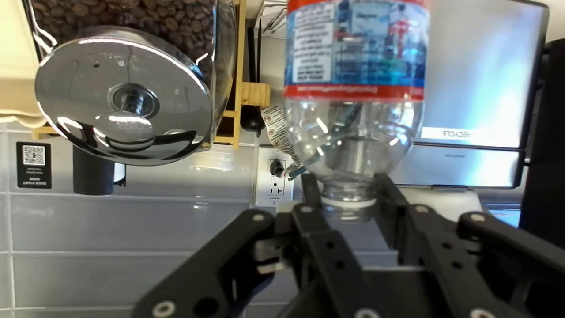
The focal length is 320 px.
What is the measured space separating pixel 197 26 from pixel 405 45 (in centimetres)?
17.4

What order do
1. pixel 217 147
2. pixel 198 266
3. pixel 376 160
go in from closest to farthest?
pixel 198 266 < pixel 376 160 < pixel 217 147

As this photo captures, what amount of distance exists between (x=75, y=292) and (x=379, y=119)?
2.139ft

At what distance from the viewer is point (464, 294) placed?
75mm

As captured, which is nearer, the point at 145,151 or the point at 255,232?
the point at 255,232

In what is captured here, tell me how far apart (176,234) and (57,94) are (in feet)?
1.290

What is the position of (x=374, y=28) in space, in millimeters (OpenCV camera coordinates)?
(35, -52, 127)

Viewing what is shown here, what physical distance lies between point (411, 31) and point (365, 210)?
7.9cm

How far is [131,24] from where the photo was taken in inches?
9.23

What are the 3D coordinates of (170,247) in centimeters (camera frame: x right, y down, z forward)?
(-20.9, 16.0, 59.0)

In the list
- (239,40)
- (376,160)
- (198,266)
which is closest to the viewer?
(198,266)

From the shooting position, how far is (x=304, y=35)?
13.7 cm

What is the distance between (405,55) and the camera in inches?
5.15

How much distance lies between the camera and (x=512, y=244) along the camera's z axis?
104 millimetres

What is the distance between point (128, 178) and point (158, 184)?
49mm

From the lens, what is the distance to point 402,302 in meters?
0.083

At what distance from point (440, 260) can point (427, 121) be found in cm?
29.6

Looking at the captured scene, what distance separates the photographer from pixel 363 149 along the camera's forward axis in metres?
0.142

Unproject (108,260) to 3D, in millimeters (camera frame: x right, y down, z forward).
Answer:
(-313, 178, 576)

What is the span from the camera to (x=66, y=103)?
0.246 metres

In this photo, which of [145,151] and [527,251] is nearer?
[527,251]

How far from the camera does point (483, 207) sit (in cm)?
39.3

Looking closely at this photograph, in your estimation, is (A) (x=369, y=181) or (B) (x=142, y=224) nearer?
(A) (x=369, y=181)
